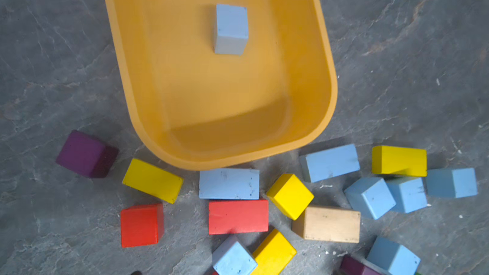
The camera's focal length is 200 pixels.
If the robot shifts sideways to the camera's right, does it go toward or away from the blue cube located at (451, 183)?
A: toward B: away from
A
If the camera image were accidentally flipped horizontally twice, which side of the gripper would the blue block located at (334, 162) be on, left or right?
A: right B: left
A
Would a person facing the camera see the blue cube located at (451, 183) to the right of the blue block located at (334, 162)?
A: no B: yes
A
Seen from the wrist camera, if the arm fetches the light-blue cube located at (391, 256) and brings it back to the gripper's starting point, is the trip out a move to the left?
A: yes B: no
B
